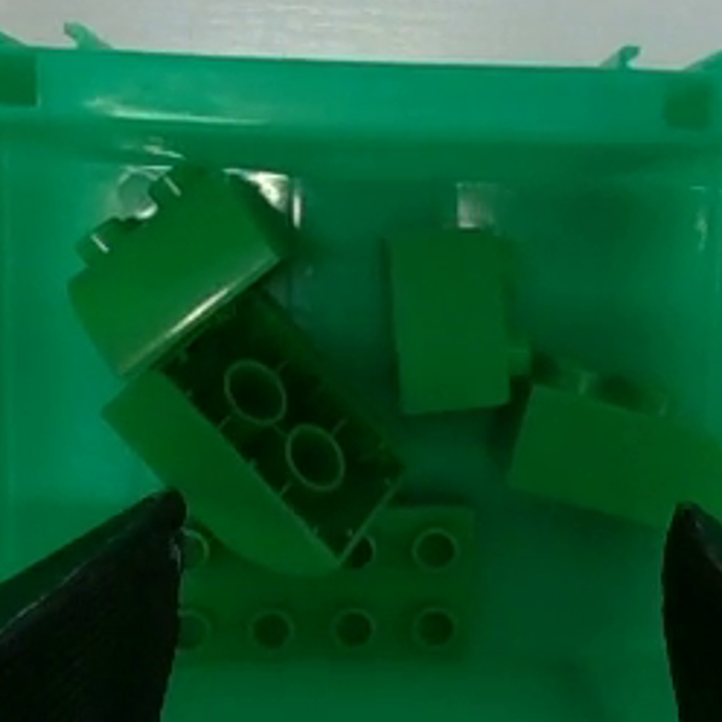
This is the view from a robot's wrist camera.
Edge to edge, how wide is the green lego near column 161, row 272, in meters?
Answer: 0.020 m
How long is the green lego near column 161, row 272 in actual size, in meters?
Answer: 0.035 m
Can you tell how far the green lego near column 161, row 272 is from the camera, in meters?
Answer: 0.182 m
